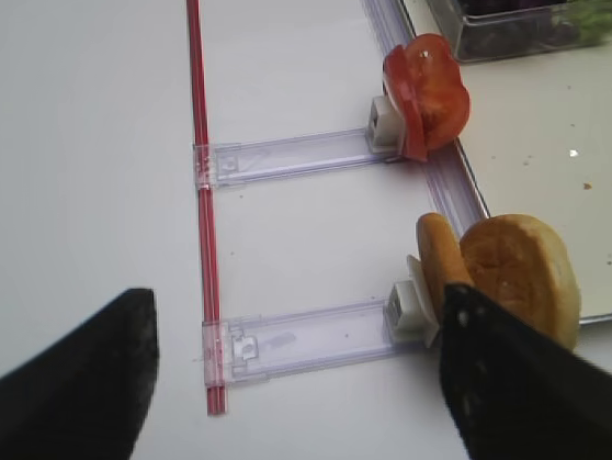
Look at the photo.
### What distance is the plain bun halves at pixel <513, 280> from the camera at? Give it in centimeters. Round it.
28 cm

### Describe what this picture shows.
A white surface holds a long red rod joined to two clear plastic strips with white blocks at their ends, beside red tomato-like pieces, bread-like pieces, and a cream-coloured tray, with dark blurry gripper fingers at the bottom.

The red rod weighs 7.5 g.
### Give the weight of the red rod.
7.5 g

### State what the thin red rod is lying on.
The thin red rod is lying on a white surface.

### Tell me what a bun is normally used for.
Eating, often as part of a sandwich or burger.

